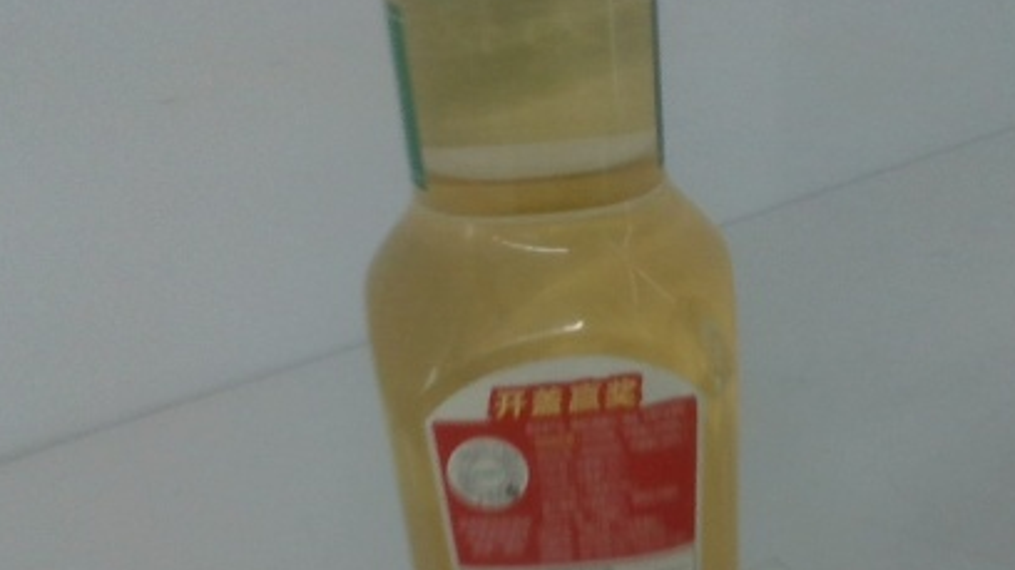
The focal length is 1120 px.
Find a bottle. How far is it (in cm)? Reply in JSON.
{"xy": [548, 287], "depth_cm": 17.0}
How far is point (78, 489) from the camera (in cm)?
39.4
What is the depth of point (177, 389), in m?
0.442
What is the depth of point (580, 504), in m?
0.179
